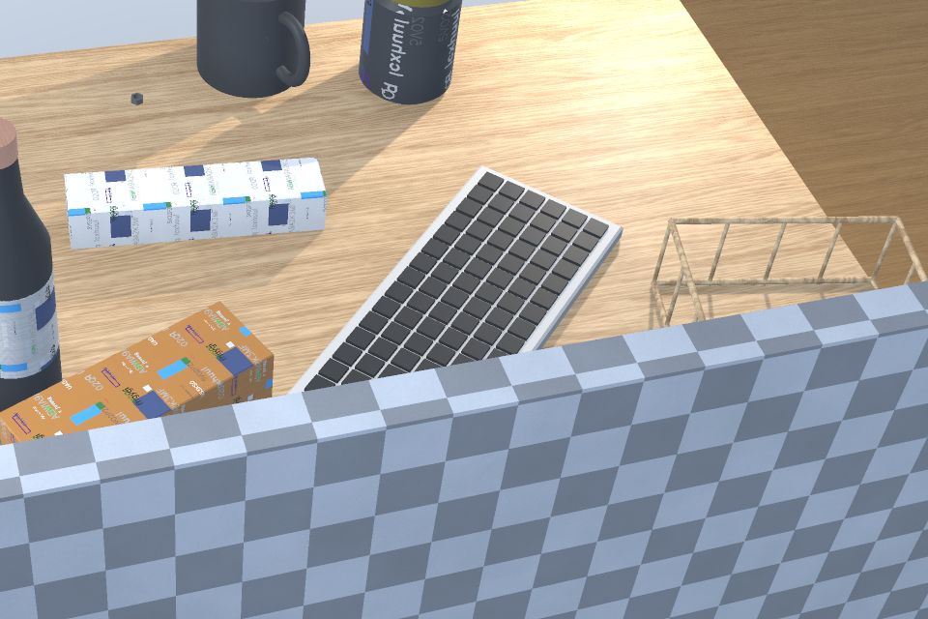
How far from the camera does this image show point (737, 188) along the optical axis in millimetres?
1421

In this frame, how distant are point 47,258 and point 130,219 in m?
0.189

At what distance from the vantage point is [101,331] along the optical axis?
1.226 m

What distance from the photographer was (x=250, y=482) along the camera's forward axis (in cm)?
53.4

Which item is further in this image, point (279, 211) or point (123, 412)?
point (279, 211)

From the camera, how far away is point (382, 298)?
1.258 metres

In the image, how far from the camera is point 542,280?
129.6 cm

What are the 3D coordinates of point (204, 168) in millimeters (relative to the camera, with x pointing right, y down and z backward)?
(-201, -109, -1304)

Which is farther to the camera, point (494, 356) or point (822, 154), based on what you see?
point (822, 154)

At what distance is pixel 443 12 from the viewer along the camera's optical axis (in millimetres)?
1379

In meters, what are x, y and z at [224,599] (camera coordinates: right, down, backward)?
(-0.082, 0.099, -0.577)

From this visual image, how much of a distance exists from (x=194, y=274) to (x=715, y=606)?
672mm

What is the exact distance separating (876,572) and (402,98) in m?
0.800

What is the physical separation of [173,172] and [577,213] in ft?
1.053

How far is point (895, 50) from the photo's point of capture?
2.887 meters

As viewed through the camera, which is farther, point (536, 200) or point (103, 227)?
point (536, 200)

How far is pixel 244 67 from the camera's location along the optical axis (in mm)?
1404
